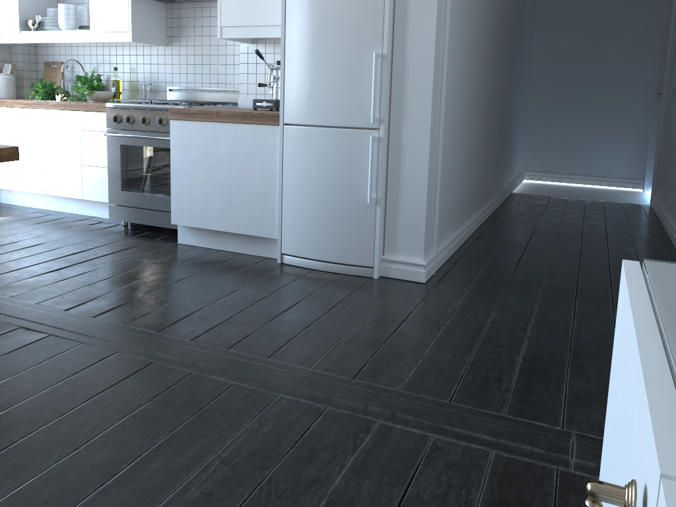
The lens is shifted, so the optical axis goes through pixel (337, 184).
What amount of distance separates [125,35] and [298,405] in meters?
3.33

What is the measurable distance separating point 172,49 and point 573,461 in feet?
13.1

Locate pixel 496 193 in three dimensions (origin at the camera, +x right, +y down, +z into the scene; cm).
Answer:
(148, 9, 542)

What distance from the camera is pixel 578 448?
1.66 m

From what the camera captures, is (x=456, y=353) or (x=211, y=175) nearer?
(x=456, y=353)

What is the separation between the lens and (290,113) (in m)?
3.26

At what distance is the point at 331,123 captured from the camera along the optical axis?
3149mm

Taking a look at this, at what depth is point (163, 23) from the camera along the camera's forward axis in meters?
4.53

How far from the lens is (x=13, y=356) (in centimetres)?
213

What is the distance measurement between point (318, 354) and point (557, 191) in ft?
17.5

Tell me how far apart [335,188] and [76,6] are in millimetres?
2832

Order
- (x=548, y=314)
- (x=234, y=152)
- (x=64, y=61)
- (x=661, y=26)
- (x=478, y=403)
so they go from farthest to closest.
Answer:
1. (x=661, y=26)
2. (x=64, y=61)
3. (x=234, y=152)
4. (x=548, y=314)
5. (x=478, y=403)

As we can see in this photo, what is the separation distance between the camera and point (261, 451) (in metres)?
1.60

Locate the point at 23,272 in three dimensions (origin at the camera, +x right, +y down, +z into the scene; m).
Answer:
(-1.68, 0.47, 3.10)

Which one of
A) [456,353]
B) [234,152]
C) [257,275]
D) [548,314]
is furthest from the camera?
[234,152]

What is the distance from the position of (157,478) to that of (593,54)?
696cm

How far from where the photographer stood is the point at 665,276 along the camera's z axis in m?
4.90

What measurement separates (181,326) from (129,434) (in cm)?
80

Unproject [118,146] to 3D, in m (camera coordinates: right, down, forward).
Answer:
(-1.53, -0.26, 4.05)

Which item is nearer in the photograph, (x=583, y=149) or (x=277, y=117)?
(x=277, y=117)

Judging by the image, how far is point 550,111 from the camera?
7.28 metres

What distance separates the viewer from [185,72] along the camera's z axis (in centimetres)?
454

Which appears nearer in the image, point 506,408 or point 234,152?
point 506,408
